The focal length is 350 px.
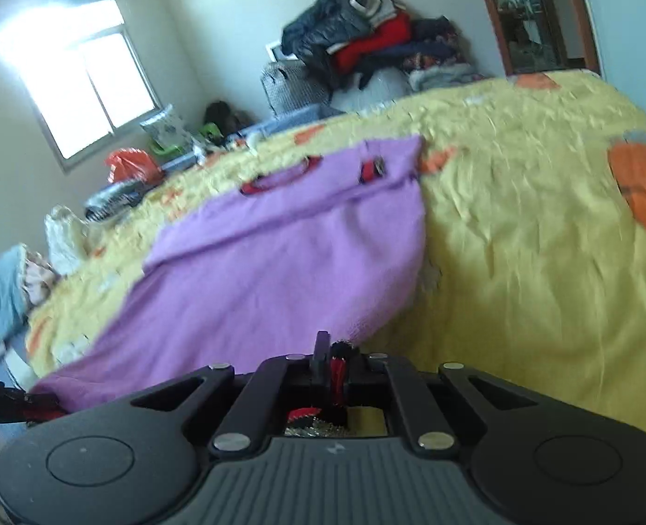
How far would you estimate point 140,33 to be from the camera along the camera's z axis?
90.73 inches

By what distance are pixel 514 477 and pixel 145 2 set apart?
12.330ft

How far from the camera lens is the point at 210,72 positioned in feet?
9.244

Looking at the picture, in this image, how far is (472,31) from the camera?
1820 mm

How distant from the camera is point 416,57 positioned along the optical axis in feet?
5.817

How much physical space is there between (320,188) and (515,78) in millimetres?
554

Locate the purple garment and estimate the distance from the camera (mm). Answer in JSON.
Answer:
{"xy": [269, 263], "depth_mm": 368}

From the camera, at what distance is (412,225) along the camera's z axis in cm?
31.5

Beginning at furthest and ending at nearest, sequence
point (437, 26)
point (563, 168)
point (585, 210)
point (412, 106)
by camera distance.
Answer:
point (437, 26) > point (412, 106) > point (563, 168) > point (585, 210)

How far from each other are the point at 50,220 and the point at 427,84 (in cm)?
203.7

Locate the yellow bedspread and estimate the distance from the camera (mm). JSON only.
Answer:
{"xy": [548, 249], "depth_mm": 213}

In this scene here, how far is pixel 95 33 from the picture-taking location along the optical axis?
1.932 metres

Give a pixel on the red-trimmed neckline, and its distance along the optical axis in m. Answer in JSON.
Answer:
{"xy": [283, 176], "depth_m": 0.595}

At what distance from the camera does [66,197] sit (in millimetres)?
1909

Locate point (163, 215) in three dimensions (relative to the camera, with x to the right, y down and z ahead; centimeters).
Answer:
(-38.4, -11.1, 77.1)

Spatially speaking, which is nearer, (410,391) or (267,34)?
(410,391)

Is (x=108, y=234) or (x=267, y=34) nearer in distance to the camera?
(x=108, y=234)

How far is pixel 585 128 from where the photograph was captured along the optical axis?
324mm

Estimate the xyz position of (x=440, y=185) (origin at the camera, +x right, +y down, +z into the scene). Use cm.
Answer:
(12.8, -8.4, 35.6)

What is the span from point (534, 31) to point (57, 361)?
4476 mm
